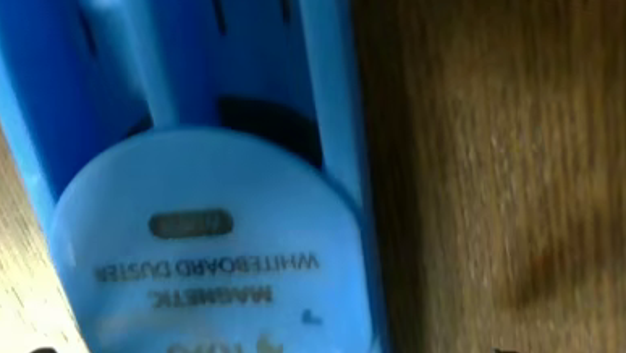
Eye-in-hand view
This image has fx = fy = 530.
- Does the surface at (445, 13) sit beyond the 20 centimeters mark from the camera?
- No.
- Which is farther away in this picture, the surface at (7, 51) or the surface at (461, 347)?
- The surface at (461, 347).
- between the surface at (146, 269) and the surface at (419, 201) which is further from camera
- The surface at (419, 201).
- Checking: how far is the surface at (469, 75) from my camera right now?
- Around 9.2 centimeters.
